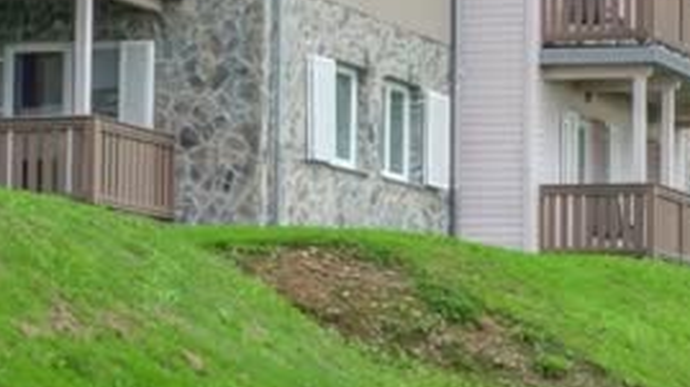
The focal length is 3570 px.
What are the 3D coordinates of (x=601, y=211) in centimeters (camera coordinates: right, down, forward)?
(325, 23, 4521)

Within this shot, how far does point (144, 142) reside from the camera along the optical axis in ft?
127

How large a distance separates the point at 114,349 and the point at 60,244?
109 inches

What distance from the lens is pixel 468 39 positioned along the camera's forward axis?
45.7 m

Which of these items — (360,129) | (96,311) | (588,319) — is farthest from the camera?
(360,129)

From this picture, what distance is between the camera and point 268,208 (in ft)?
129

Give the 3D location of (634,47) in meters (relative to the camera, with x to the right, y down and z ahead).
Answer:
(3.70, -1.86, 45.51)

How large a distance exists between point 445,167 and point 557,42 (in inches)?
92.6

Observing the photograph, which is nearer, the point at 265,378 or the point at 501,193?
the point at 265,378

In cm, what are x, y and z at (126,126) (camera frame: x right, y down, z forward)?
(-233, -71, 3820)

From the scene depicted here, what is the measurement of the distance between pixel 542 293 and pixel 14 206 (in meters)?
7.41

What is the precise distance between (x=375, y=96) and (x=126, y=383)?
16457 millimetres

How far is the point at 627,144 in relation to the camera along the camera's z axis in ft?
164

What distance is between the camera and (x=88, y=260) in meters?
30.0

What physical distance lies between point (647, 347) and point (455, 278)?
2.15 m

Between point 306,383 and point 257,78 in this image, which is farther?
point 257,78

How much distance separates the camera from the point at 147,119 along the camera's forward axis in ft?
130

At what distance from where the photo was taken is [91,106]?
39485 mm

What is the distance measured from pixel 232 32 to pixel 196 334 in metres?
11.1

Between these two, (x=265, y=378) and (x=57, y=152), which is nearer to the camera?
(x=265, y=378)

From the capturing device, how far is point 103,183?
37.5m

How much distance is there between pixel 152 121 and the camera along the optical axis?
130 feet

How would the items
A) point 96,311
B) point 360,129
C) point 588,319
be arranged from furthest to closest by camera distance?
1. point 360,129
2. point 588,319
3. point 96,311
